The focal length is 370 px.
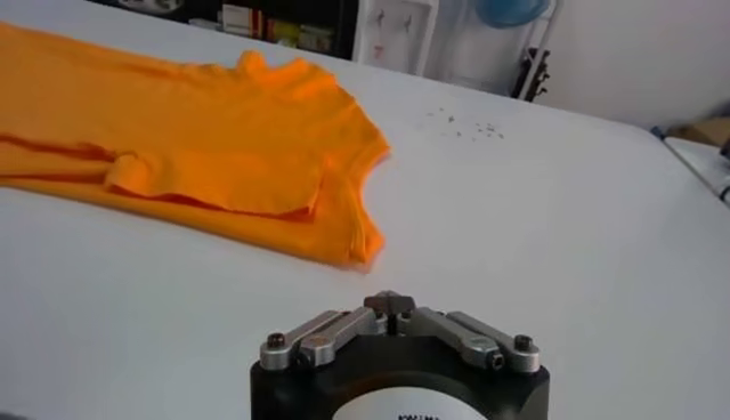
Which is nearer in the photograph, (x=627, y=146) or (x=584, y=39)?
(x=627, y=146)

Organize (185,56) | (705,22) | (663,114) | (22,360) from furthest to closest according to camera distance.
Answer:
1. (663,114)
2. (705,22)
3. (185,56)
4. (22,360)

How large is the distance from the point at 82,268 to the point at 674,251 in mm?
485

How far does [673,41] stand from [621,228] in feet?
5.997

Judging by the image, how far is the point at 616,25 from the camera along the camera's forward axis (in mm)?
1623

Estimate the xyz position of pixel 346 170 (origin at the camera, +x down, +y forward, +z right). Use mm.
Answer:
(-39, 362, -22)

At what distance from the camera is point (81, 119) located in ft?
1.173

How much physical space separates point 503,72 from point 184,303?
1.903 meters

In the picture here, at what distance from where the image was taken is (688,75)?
1.691m

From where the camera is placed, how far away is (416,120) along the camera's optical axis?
48.8 centimetres

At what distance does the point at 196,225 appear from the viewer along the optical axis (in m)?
0.277

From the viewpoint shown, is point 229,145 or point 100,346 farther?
point 229,145

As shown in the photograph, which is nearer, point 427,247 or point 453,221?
point 427,247

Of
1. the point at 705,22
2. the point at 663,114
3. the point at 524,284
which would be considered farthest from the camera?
the point at 663,114

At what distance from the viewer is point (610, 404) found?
218 mm

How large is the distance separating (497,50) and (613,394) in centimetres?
182.4

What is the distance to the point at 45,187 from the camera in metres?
0.277

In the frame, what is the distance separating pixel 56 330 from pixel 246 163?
0.624 feet

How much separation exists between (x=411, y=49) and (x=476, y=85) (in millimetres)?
524

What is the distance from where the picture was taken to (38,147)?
31.6 cm

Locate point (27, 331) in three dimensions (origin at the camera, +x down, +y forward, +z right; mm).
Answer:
(63, 196, -180)

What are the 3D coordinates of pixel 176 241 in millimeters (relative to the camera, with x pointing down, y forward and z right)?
(21, 261, -136)

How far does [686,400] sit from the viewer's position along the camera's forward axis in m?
0.229
